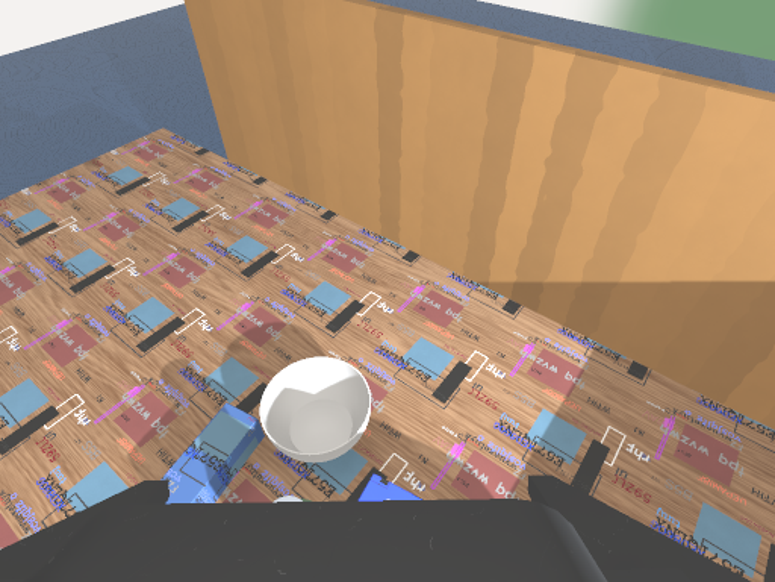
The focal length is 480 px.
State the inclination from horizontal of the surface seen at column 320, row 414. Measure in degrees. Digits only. 0
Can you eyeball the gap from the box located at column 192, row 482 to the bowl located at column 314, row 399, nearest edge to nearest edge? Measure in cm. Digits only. 0.7
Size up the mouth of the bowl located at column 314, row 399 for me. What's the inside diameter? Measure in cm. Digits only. 10.2
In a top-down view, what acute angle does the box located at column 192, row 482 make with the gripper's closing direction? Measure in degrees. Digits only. 62
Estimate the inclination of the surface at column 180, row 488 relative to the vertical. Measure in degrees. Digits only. 90
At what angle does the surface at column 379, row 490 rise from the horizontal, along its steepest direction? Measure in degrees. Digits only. 0
